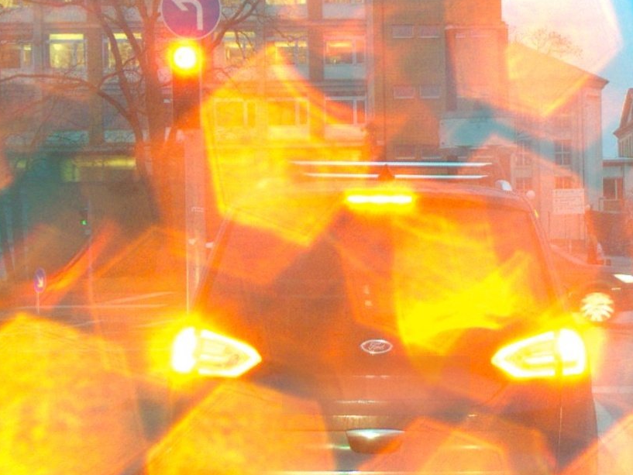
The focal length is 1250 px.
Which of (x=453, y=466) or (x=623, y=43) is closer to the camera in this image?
(x=453, y=466)

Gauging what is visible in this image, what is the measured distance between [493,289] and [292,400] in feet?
2.78

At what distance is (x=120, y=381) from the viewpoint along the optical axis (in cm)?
1276

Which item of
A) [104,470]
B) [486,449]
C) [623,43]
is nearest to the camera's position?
[486,449]

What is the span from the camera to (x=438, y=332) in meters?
4.72

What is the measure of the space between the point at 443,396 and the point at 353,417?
0.34 meters

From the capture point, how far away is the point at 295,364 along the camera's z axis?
469cm

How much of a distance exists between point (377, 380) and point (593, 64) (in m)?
11.6

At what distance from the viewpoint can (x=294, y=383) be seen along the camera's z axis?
470 cm

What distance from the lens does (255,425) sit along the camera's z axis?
471cm

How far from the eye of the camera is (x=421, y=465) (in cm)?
464

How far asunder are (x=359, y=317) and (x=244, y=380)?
48 centimetres

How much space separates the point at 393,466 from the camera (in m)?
4.66

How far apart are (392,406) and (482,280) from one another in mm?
567

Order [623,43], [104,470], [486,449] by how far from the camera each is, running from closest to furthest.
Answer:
[486,449] → [104,470] → [623,43]

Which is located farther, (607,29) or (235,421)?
(607,29)

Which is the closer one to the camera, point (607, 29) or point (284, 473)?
point (284, 473)

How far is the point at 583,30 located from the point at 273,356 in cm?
1171

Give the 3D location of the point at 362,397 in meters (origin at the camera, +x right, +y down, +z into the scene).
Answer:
(0.17, 0.57, 4.72)

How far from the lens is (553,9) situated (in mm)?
15479

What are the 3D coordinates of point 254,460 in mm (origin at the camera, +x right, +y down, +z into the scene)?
(-225, 791, 4717)

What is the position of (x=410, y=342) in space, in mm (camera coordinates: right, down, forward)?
(353, 376, 4704)

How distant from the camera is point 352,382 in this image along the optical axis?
4710 mm
